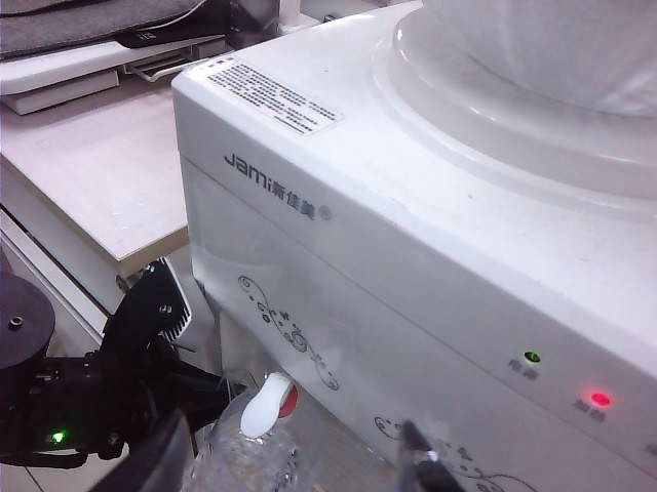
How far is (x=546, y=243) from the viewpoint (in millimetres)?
170

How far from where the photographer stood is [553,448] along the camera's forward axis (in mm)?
174

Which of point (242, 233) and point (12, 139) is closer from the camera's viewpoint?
point (242, 233)

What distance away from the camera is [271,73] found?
0.242m

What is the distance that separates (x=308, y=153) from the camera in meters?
0.199

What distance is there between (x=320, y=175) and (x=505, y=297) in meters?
0.086

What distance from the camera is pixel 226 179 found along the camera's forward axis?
0.783 feet

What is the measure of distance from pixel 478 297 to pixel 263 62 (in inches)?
6.67

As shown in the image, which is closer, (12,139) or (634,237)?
(634,237)

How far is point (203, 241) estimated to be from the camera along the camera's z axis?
0.942 feet

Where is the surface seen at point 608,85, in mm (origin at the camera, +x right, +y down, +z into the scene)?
(105, -61, 179)

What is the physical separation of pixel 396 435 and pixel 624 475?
104mm

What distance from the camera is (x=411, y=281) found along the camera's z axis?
0.602 ft

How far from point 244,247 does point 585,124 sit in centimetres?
17.4

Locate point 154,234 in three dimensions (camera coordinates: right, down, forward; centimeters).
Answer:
(-16.9, -1.0, 44.0)

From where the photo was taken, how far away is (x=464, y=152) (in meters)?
0.203

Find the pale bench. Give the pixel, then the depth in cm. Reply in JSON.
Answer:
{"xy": [93, 174], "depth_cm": 49.2}

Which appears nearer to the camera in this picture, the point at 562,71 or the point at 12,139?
the point at 562,71
